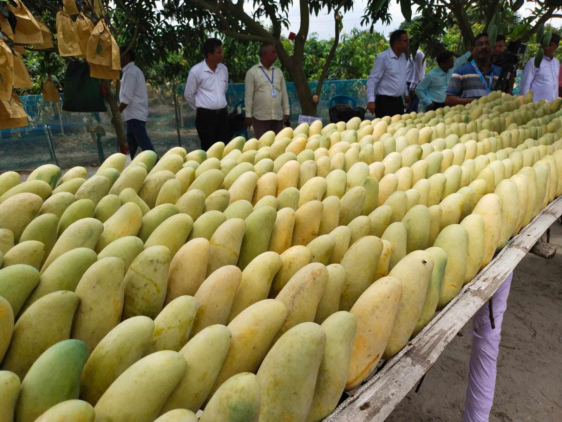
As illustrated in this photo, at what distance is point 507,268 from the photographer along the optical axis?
1399 mm

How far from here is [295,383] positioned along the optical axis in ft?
2.43

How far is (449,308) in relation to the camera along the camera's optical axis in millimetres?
1186

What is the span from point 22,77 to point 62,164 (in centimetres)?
436

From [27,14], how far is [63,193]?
2265 mm

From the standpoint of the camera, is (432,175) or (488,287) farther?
(432,175)

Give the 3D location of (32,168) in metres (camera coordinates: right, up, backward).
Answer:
(-4.02, 0.69, -6.68)

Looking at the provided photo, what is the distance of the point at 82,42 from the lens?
3566mm

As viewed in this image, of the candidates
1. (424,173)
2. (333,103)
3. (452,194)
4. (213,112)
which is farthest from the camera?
(333,103)

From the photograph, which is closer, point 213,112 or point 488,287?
point 488,287

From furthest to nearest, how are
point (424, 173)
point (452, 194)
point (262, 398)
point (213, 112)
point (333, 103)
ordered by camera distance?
1. point (333, 103)
2. point (213, 112)
3. point (424, 173)
4. point (452, 194)
5. point (262, 398)

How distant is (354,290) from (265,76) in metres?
4.12

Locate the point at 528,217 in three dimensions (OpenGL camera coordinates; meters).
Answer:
(1.07, -0.03, -1.78)

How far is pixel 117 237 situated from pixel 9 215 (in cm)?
35

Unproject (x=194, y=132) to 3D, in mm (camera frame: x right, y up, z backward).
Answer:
(-1606, 1456, -7664)

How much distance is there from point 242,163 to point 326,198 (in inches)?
17.3

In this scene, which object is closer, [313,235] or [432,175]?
[313,235]

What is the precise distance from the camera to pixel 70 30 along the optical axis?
3.43 metres

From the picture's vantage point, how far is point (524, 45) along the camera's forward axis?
4.83m

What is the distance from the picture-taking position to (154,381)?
2.22ft

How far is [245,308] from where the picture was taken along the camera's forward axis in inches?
38.9

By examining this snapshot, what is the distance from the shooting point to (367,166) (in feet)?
5.69

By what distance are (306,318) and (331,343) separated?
0.33 feet
